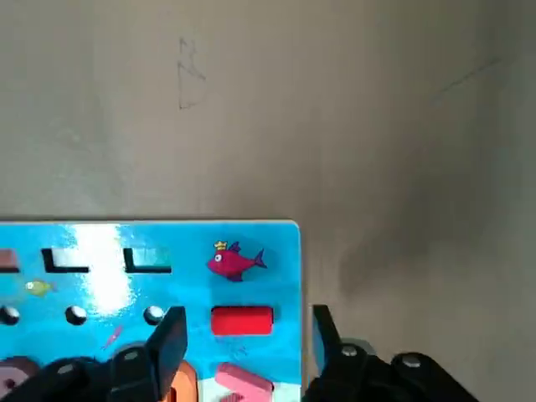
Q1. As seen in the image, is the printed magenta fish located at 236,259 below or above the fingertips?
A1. above

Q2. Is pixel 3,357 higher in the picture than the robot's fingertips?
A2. no

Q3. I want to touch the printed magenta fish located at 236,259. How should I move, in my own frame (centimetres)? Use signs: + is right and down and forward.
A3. -0.9, -2.3, 1.9

